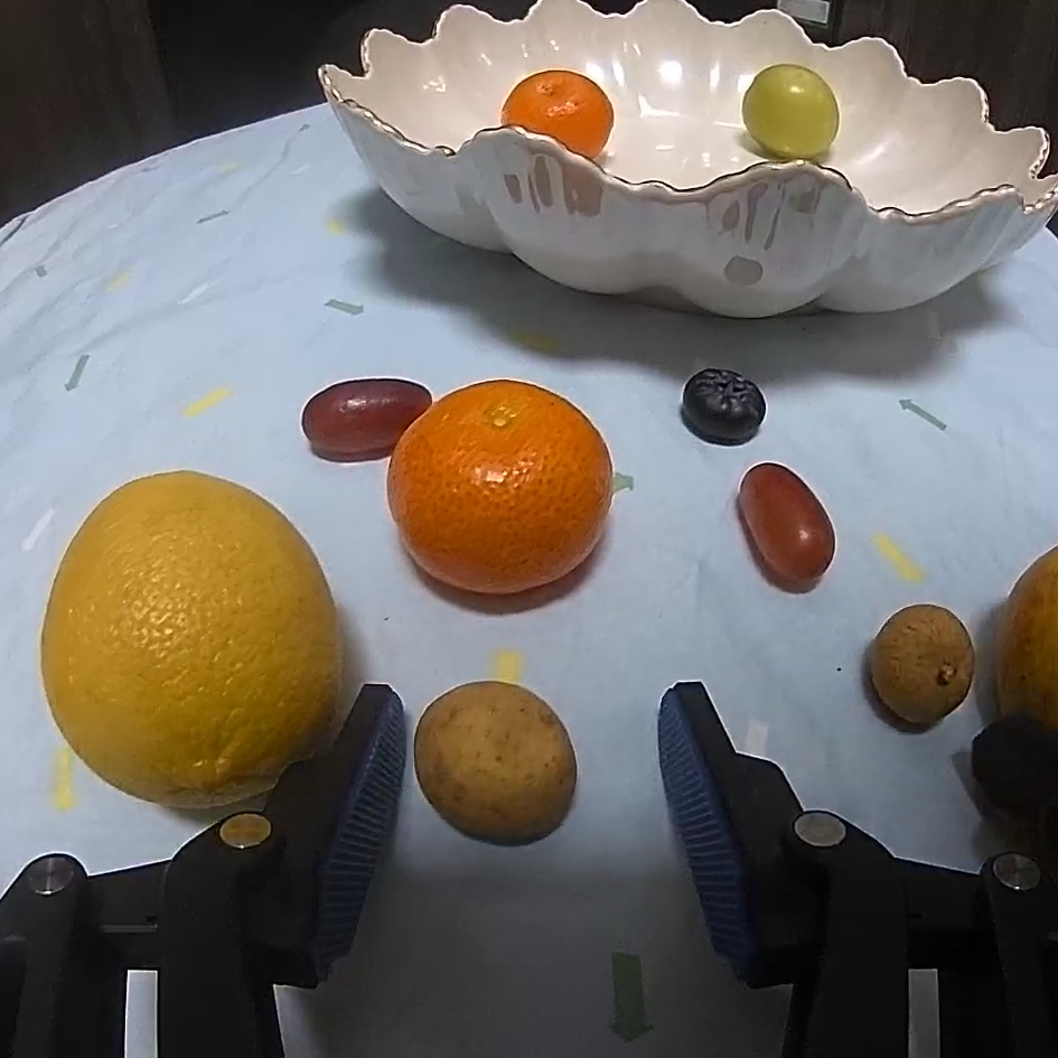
To get to the green fruit at (789,109), must the big yellow citrus move right or left in the picture?
Answer:
right
State whether the white scalloped bowl at (764,255) lies to the right or left of the orange mandarin as seen in the image.
Answer:
right
In the wrist camera image, which vertical direction is the orange mandarin from the white scalloped bowl at (764,255)? Reply with down or up.
Answer:
down
Someone wants to drag the dark berry to the big yellow citrus. Do they drag it right or left in the picture?
Answer:
left
Is the small round brown fruit at (495,762) narrow enough to fit between the fingers when they open to 1 centimeter? Reply YES or NO.
Answer:
NO
On the screen, which way vertically is the dark berry from the big yellow citrus? Up or down?
Answer:
up
